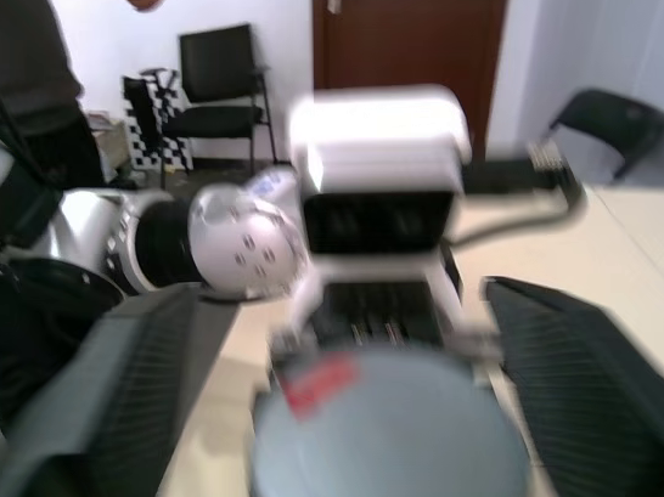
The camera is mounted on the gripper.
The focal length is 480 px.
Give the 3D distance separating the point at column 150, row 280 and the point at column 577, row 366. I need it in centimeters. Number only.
24
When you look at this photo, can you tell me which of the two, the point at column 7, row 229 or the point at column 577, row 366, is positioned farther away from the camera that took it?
point at column 7, row 229
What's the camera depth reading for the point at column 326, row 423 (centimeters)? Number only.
8
